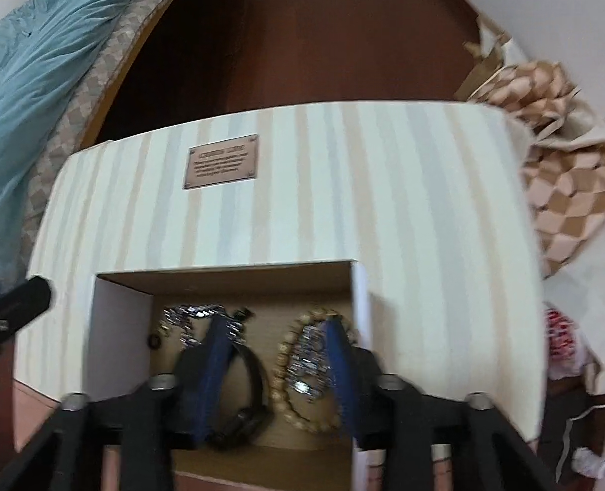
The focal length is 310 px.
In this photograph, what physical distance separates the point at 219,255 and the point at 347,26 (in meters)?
1.153

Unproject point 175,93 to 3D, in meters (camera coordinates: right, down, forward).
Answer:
(-0.481, -0.594, 1.018)

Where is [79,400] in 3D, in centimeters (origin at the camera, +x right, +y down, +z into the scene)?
(-5.8, 4.2, 5.8)

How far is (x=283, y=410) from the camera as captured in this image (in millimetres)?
187

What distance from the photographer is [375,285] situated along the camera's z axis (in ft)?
0.698

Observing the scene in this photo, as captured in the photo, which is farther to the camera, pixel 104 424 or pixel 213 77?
pixel 213 77

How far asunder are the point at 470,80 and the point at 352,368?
2.537ft

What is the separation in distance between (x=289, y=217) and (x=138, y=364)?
0.172m

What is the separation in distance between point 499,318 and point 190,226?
26.2 cm

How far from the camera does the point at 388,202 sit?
23.1 cm

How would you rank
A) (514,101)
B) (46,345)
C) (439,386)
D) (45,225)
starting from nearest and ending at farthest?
(439,386) < (46,345) < (45,225) < (514,101)

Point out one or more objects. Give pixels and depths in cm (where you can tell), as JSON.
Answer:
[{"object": "striped table", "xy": [328, 195], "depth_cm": 24.3}, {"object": "beaded bracelet", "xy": [285, 385]}, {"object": "small dark ring", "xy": [152, 342]}, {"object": "black band", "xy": [256, 400]}, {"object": "silver chain", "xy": [190, 314]}, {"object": "open cardboard box", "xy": [117, 330], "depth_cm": 19.2}]

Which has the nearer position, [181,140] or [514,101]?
[181,140]

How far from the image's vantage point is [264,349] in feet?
0.692

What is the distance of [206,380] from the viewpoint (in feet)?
0.260

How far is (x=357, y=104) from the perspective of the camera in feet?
0.877

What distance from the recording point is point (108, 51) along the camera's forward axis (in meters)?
0.484

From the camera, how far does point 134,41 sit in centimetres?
55.3
